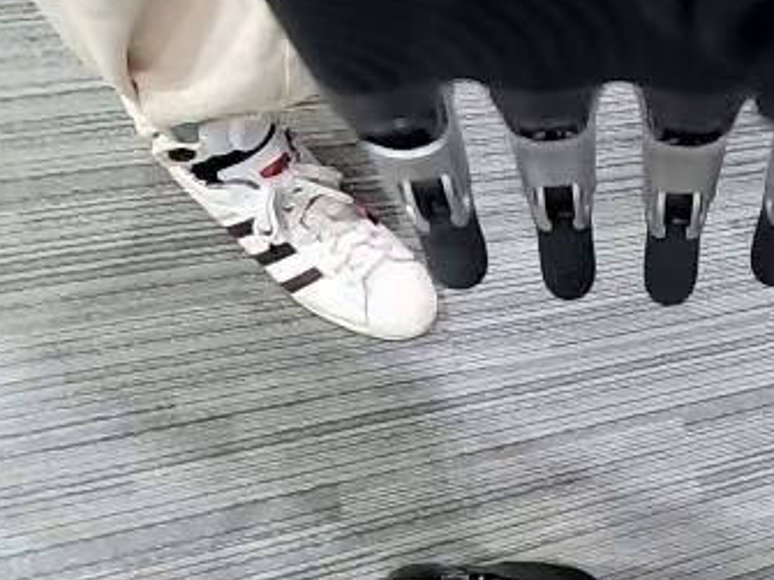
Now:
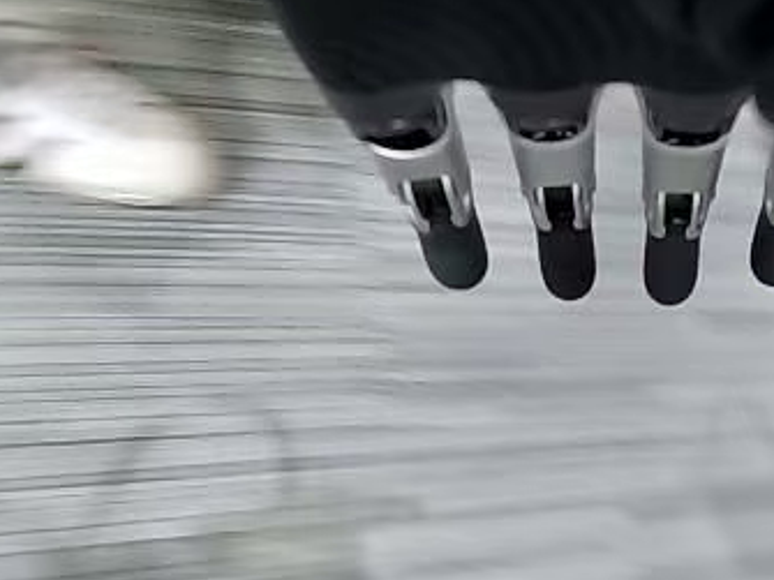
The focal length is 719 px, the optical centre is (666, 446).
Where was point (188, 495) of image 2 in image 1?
[327, 444]
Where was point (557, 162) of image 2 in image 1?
on the gripper
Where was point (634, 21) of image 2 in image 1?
on the gripper
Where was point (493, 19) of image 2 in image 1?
on the gripper
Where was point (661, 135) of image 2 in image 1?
on the gripper
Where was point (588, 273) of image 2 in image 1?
on the gripper
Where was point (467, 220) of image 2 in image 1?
on the gripper
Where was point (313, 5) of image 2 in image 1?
on the gripper
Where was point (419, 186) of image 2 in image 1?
on the gripper
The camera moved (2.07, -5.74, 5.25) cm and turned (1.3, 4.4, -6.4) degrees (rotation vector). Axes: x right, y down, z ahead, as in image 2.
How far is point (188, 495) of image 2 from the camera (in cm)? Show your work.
In image 1: (327, 444)
Lens distortion: small
Corrected for the turn = (327, 444) rotated by (-1.3, -4.4, 6.4) degrees = (259, 418)
Shift in y = 418 − 495 = -77 px
Pixels from centre = 418 − 446 = -28 px
Depth = (focal length × move down − pixels from centre × move ahead) / shift = (719 × (-5.74) − (-28) × 5.25) / (-77) = (-4127.06 − (-147)) / (-77) = -3980.06 / (-77) = 51.7 cm
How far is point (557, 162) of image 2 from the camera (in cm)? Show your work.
In image 1: it moves with the camera, so can't triangulate
Depth by eye ≈ 15.1 cm
